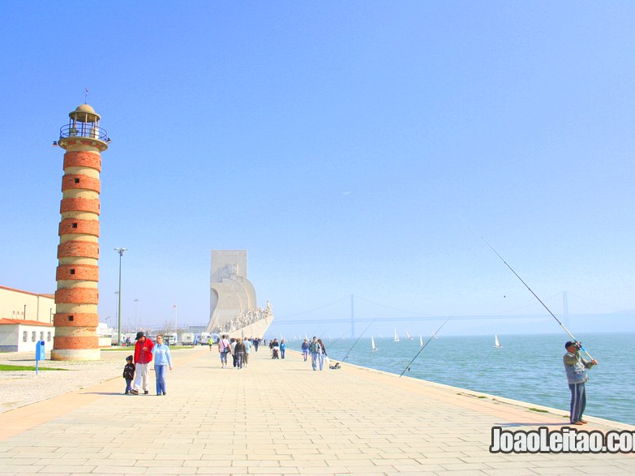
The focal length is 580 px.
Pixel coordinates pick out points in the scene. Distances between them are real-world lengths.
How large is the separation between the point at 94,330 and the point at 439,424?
3035 centimetres

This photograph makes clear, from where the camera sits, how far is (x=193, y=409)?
12161 millimetres

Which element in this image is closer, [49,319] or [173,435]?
[173,435]

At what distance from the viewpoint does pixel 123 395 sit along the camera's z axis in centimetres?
1496

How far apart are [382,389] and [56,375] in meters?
13.3

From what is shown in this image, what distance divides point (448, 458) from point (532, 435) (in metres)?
2.21

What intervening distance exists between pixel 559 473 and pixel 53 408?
9.94 meters

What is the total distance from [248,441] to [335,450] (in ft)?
4.58

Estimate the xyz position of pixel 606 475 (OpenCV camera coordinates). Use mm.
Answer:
(3312, 2726, 6644)

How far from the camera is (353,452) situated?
25.9 feet

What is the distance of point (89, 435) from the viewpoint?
893cm

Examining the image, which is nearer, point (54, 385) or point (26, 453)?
point (26, 453)

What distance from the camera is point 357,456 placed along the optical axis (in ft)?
25.1

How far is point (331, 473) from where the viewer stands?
6.72 metres

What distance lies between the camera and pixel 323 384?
736 inches

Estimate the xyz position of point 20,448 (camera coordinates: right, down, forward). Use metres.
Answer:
(-4.01, 2.84, 7.86)

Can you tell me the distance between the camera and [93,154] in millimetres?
36570

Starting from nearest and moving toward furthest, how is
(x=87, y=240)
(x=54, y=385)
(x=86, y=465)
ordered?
1. (x=86, y=465)
2. (x=54, y=385)
3. (x=87, y=240)

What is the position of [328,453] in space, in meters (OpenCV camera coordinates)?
(0.14, 2.89, 7.76)

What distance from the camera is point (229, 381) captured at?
782 inches

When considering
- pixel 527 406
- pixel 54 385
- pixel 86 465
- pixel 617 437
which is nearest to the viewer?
pixel 86 465

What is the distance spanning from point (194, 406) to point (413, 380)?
33.9 feet

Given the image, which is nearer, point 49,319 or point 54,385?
point 54,385
